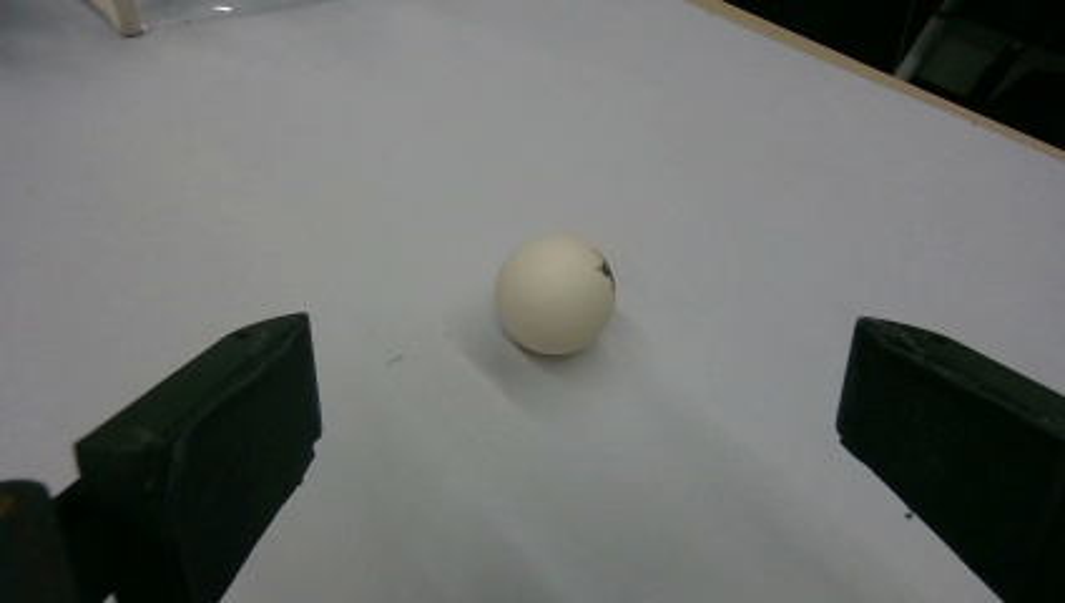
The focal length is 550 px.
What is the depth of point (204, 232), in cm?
20.5
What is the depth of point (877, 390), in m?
0.083
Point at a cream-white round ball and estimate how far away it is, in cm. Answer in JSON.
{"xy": [553, 295], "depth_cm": 16.4}
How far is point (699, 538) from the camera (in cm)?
15.1
